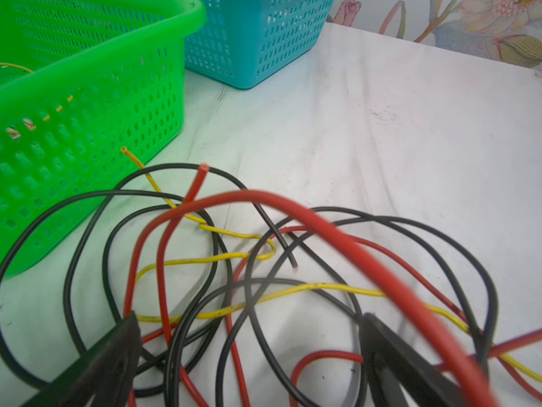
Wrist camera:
<question>Which horizontal direction in the frame leads the green basket at <28, 136> to the perforated blue basket at <254, 36>? Answer in JSON.</question>
<answer>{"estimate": "right"}</answer>
<question>Is the perforated blue basket at <254, 36> at a larger or smaller distance from the camera than the green basket at <28, 136>? Say farther or closer. Answer in JSON.</question>
<answer>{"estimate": "farther"}</answer>
<question>If the robot picked up the perforated blue basket at <254, 36>, which way would it have to carry it in the image to reach the green basket at <28, 136>, down or up? Answer in JSON.</question>
<answer>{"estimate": "down"}</answer>
